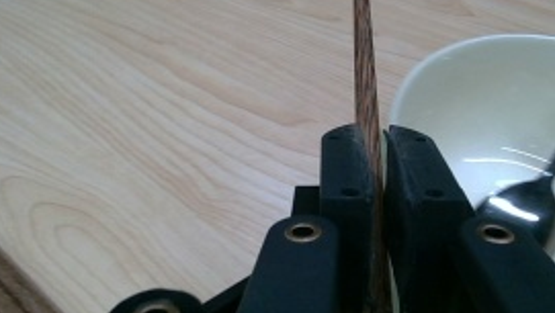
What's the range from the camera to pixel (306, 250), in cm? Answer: Approx. 6.8 centimetres.
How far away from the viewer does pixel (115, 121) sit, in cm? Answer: Approx. 27.7 centimetres.
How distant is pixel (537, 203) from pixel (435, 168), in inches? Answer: Approx. 4.3 inches.
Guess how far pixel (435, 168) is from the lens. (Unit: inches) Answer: Approx. 3.3 inches.
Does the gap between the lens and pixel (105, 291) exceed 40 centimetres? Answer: No.
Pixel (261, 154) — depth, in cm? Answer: Approx. 24.6 centimetres.
